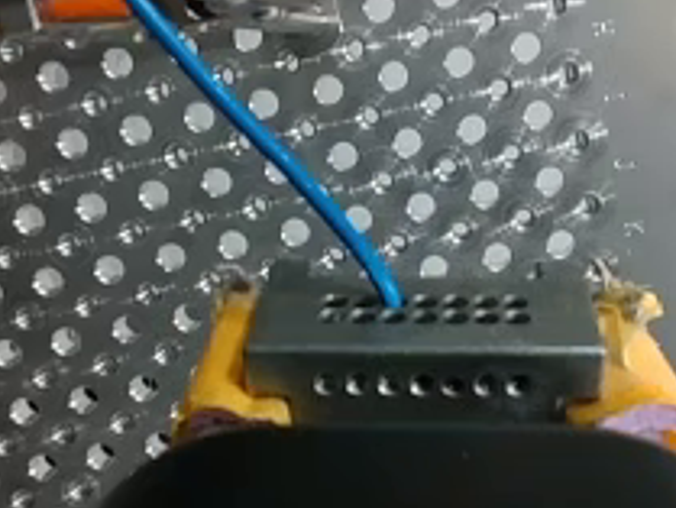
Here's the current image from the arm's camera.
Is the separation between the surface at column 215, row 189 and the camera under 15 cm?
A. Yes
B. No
B.
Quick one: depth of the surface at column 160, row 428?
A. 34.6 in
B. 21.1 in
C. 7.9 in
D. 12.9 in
D.
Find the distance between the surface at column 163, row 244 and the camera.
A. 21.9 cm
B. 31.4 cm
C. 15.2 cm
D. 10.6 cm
B.
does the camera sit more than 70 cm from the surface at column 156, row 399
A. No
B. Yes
A.
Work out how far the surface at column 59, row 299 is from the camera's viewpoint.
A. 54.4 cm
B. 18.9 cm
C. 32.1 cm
C.
